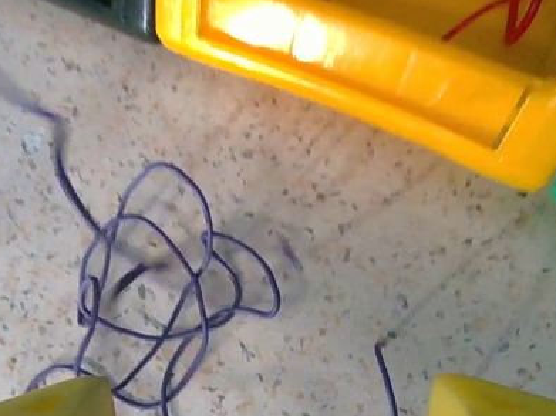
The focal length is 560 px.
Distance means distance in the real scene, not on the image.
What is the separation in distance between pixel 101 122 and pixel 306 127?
0.07 metres

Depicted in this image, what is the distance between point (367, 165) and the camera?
18.3 cm

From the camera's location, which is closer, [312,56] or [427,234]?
[312,56]

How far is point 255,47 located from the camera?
159 mm

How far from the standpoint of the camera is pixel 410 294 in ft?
0.56

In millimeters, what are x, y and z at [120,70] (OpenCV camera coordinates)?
(-59, -52, 205)

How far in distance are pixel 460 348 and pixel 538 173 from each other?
5.7cm

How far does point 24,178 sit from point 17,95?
0.03 metres

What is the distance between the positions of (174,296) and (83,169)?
5.8 centimetres

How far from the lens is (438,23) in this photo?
0.604 ft

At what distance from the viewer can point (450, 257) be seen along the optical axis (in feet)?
0.57

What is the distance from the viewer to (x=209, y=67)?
199mm

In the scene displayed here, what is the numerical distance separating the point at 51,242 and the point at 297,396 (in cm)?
10.0

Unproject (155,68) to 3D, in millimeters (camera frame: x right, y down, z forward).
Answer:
(-45, -51, 203)

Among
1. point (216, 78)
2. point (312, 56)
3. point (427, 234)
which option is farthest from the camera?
point (216, 78)

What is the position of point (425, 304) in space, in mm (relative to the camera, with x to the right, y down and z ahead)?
(45, 29, 171)

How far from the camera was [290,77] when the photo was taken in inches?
6.22

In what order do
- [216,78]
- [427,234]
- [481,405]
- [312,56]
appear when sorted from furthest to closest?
[216,78]
[427,234]
[312,56]
[481,405]

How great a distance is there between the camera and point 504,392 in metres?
0.08

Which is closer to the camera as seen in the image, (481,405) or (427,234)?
(481,405)

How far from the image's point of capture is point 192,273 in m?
0.18

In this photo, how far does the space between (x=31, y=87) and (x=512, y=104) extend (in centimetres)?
17.0

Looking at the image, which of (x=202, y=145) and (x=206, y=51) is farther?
(x=202, y=145)
